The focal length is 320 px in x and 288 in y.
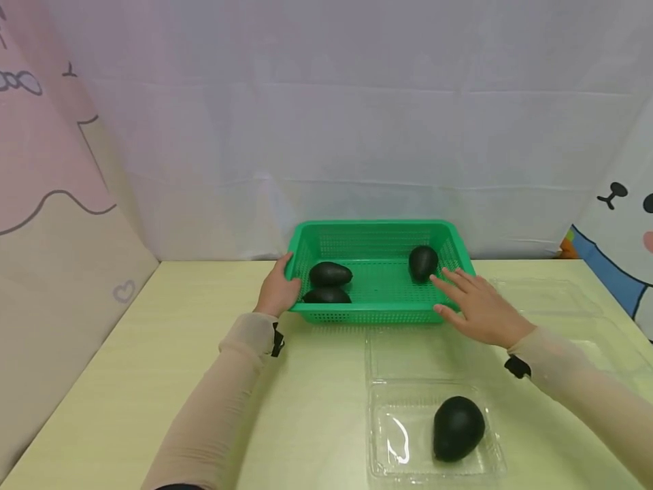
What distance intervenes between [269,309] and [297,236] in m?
0.22

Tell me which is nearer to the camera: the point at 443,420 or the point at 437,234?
the point at 443,420

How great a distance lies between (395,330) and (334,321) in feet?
0.38

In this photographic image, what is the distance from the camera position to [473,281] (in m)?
0.49

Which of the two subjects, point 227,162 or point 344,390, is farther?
point 227,162

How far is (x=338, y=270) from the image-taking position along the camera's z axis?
25.60 inches

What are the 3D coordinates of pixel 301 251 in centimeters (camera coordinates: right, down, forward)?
(-5.1, 1.5, 67.2)

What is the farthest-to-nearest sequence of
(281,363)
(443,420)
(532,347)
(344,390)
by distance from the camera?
(281,363)
(344,390)
(443,420)
(532,347)

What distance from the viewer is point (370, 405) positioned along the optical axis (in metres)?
0.49

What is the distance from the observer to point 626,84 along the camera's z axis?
489 mm

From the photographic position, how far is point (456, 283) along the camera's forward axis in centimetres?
48.9

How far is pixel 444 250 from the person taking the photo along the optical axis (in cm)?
66.8

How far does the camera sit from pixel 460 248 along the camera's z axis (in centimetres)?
61.3

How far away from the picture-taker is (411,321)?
0.60 meters

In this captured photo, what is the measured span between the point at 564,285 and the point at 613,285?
0.09 metres

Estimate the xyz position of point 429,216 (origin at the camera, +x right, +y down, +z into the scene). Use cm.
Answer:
(22.9, -7.0, 70.0)

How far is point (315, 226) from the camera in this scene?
714mm

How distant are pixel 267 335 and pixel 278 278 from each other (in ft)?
0.39

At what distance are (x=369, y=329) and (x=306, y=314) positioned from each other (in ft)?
0.40

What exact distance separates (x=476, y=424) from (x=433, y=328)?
0.662 feet

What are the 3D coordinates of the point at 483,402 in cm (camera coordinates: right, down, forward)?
(23.5, 26.1, 46.8)

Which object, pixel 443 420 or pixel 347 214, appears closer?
pixel 443 420

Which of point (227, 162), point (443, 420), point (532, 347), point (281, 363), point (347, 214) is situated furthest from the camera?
point (347, 214)
